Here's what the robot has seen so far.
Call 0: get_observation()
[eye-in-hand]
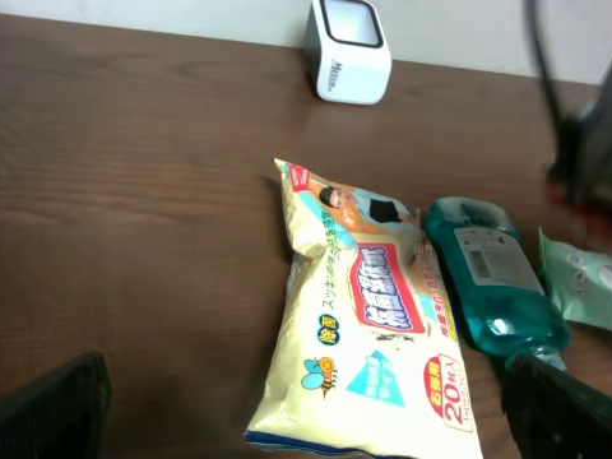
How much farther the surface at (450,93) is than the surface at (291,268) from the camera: 30.0 cm.
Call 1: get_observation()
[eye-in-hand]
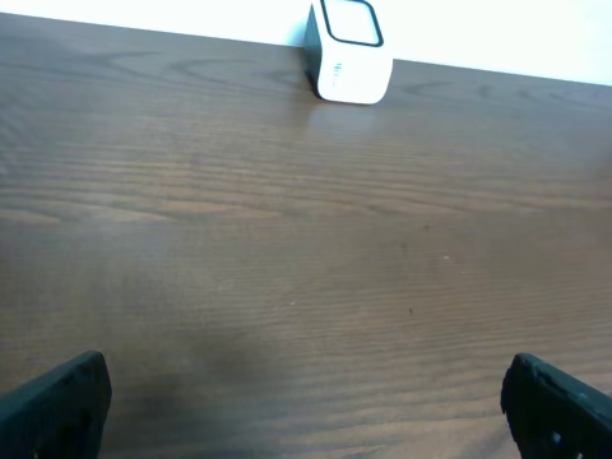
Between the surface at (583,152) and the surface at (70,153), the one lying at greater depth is the surface at (583,152).
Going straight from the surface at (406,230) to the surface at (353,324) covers 11.6 cm.
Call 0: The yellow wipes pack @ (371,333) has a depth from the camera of 21.8 cm.
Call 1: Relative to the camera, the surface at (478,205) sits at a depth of 40.6 cm.
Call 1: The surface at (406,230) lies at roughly 35.6 cm from the camera.
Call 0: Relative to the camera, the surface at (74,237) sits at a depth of 27.3 cm.
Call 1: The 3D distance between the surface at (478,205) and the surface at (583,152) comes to 26.3 cm.
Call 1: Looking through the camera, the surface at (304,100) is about 47.8 cm away.
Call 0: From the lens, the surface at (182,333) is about 24.3 cm away.
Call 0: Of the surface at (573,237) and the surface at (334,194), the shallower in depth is the surface at (334,194).
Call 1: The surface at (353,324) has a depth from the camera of 27.5 cm.
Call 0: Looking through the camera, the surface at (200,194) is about 33.1 cm away.
